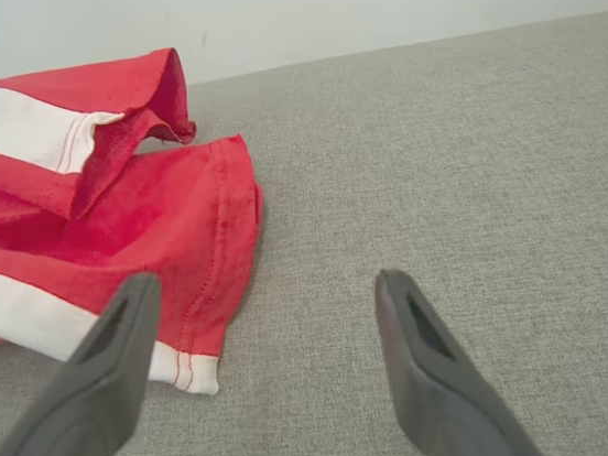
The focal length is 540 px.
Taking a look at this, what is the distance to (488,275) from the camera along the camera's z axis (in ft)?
0.704

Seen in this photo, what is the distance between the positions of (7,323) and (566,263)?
0.681ft

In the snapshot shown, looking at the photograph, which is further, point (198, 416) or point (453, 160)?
point (453, 160)

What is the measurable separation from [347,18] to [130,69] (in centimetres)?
38.2

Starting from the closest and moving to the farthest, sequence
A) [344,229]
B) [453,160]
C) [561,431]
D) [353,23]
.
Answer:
[561,431] → [344,229] → [453,160] → [353,23]

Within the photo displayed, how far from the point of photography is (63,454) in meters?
0.066

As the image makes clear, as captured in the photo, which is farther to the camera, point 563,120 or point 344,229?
point 563,120

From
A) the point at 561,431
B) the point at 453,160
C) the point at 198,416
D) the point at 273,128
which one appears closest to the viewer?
the point at 561,431

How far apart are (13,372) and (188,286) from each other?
88mm

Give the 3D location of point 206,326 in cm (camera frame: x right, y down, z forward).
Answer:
(-3.8, 3.8, 20.5)

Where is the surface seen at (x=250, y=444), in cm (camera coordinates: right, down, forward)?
(-1.8, 7.4, 17.8)

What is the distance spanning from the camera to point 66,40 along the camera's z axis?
637 millimetres

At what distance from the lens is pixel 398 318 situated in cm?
9.4

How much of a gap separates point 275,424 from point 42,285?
95 mm

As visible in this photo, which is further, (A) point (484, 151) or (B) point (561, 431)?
(A) point (484, 151)

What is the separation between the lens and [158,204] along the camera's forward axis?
0.821 ft

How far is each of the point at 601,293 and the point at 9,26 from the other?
679 millimetres

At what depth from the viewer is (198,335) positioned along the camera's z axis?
7.95 inches

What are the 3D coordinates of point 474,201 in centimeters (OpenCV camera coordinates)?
(7.8, -1.2, 25.0)

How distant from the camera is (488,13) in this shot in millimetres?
611

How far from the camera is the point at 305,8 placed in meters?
0.614

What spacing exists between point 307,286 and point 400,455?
0.265 feet

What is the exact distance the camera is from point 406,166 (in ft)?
0.920
